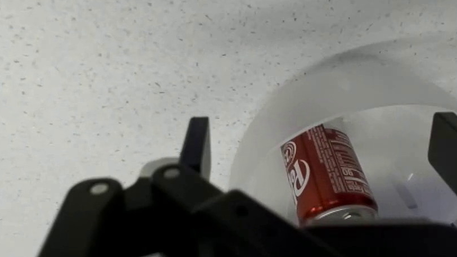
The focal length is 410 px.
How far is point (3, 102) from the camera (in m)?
0.310
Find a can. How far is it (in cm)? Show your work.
Position in the image: (333, 197)
Edge pixels: (291, 189), (360, 166)
Size in pixels = sqrt((360 - 291)^2 + (189 - 166)^2) = 73 px
Real size ≈ 5.4 cm
Depth = focal length * real size / size in pixels = 410 * 5.4 / 73 = 30.3 cm
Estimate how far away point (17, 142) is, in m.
0.337
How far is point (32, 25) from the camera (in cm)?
27.3
